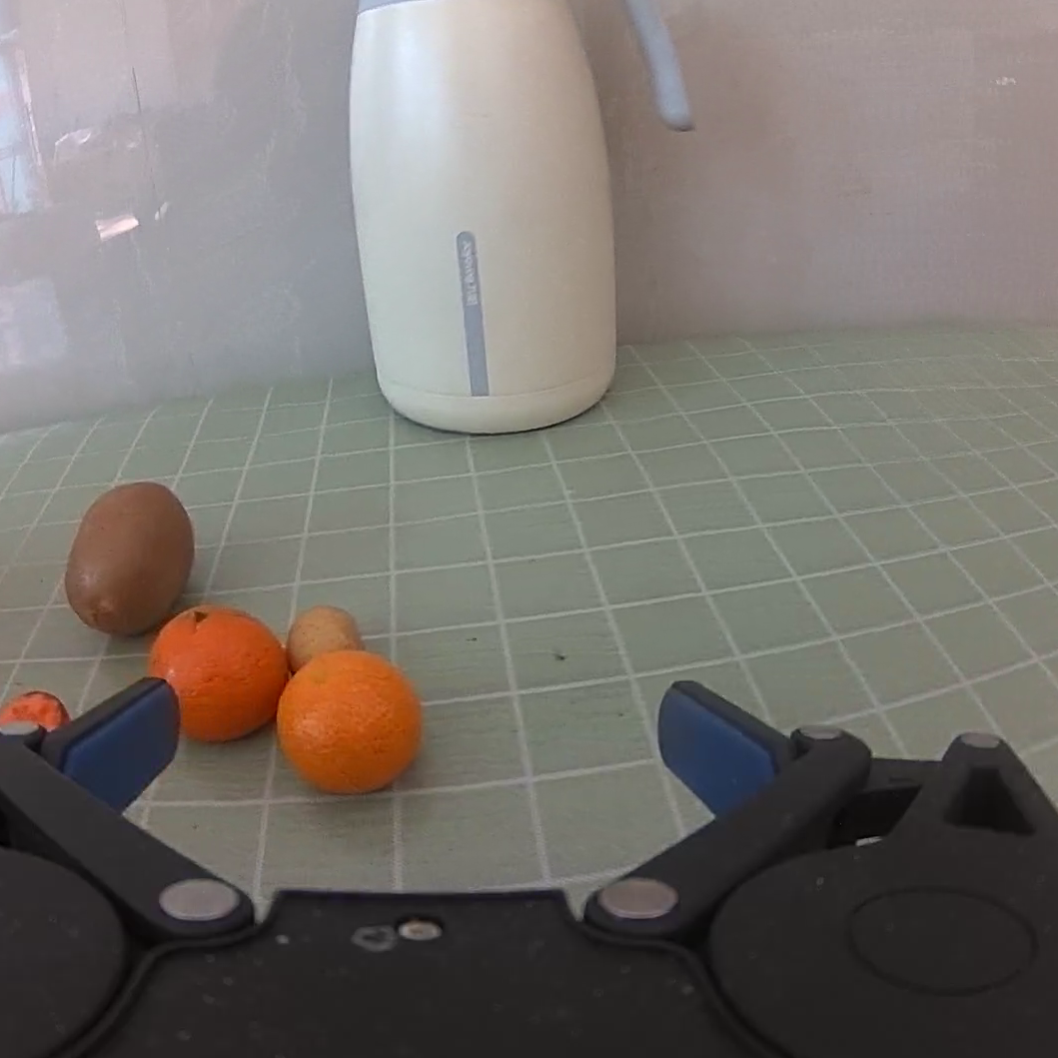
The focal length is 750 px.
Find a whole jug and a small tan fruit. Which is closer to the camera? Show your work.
Whole jug: pixel (490, 173), depth ~ 28.8 cm
Small tan fruit: pixel (325, 632), depth ~ 21.4 cm
Comparison: 21.4 < 28.8
Closer: small tan fruit
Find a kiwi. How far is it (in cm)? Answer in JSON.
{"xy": [130, 572], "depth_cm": 23.6}
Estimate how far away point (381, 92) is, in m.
0.29
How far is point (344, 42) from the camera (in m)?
0.36
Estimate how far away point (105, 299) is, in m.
0.43
